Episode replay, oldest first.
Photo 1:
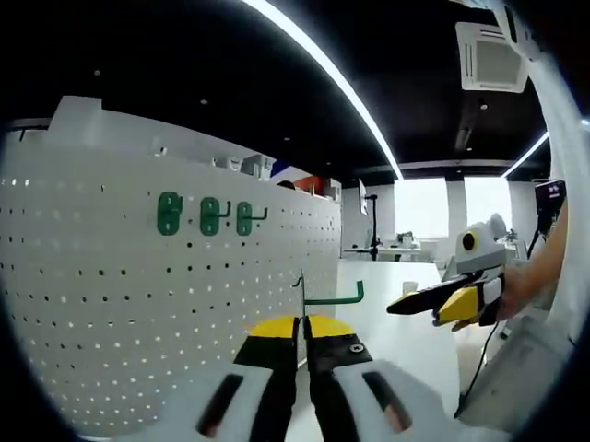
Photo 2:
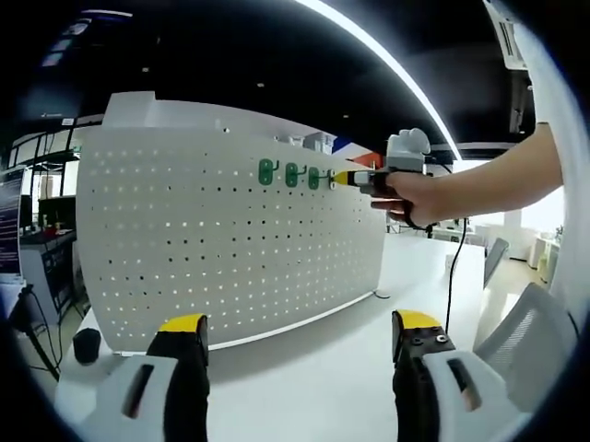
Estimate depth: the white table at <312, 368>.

Roughly 0.26 m.

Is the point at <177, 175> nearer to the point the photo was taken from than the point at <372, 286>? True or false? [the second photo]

True.

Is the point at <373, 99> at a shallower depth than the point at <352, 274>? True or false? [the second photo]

False.

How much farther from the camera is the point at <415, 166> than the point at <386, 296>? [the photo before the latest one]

Roughly 3.30 m.

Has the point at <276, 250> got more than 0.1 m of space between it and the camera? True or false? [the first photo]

True.

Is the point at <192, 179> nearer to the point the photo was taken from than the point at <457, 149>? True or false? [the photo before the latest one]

True.

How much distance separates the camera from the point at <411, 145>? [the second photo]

Roughly 0.26 m.

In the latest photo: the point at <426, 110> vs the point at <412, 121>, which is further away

The point at <412, 121>.

